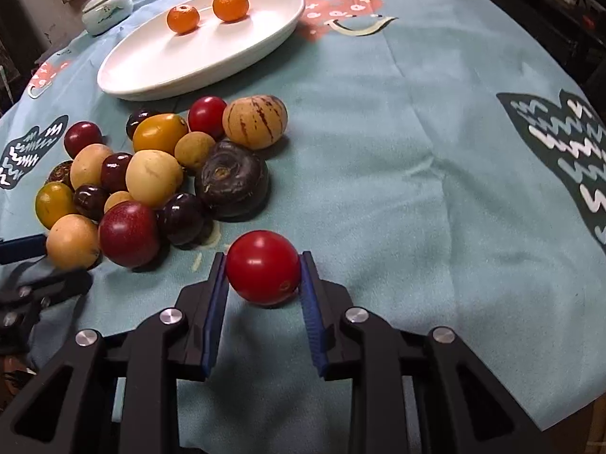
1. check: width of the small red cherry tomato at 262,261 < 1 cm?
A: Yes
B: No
B
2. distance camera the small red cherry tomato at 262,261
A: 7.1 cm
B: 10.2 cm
B
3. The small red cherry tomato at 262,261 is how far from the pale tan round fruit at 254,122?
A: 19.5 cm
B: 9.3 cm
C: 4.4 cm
B
